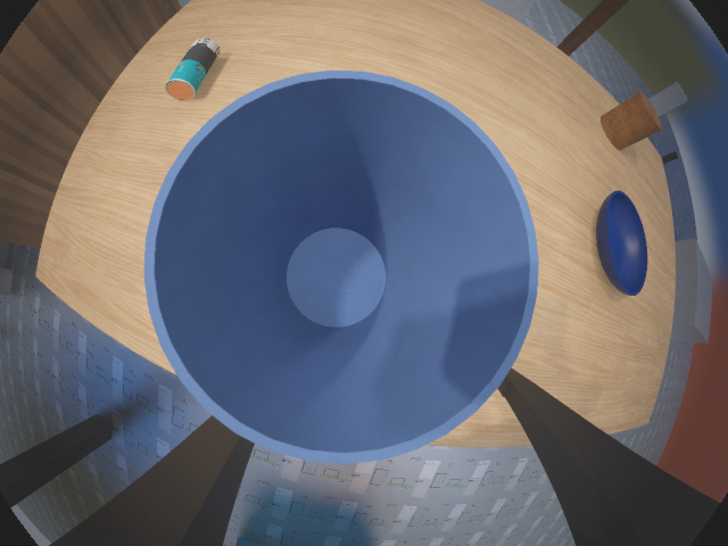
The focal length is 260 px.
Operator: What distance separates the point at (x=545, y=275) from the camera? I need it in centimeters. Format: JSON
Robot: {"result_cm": 16.7}
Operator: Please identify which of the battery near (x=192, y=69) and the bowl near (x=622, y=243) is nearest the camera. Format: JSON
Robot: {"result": "battery"}
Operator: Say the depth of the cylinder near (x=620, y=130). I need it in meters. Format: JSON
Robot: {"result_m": 0.179}
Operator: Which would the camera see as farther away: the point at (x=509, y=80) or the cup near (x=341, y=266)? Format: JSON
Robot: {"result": "point at (x=509, y=80)"}
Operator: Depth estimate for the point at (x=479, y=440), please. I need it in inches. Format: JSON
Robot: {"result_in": 6.0}
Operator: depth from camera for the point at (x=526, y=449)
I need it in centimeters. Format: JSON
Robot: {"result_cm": 86.4}
